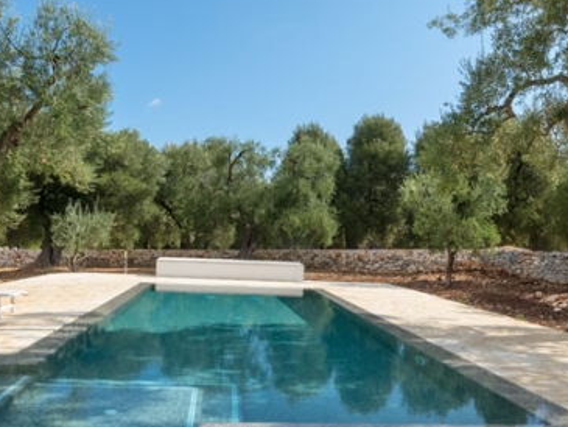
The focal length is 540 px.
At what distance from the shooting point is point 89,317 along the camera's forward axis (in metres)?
8.38

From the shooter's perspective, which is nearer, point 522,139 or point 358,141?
point 522,139

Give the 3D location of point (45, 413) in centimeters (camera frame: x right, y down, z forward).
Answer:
(-193, 163, 424)

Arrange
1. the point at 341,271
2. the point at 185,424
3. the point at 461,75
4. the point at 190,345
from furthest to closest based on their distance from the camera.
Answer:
the point at 341,271
the point at 461,75
the point at 190,345
the point at 185,424

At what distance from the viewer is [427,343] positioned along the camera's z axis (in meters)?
6.93

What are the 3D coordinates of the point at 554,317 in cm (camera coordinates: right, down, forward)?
(510, 199, 1029)

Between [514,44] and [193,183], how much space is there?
670 inches

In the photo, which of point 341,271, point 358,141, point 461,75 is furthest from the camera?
point 358,141

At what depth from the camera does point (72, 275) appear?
1623 centimetres

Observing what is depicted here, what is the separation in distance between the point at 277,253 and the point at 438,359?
61.7ft

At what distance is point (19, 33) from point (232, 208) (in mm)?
13050

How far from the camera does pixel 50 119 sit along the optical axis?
1151cm

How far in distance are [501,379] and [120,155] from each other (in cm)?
2007

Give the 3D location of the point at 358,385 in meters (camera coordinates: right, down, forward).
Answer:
(0.79, 1.84, 5.68)

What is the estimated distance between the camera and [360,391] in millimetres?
5435

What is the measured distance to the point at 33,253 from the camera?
26.2 m

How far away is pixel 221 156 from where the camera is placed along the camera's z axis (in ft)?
79.2

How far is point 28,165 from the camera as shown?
12.3 metres

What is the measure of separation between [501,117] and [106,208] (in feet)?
56.6

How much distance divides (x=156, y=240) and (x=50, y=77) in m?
16.5

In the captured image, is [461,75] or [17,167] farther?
[17,167]

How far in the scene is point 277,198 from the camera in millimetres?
23208
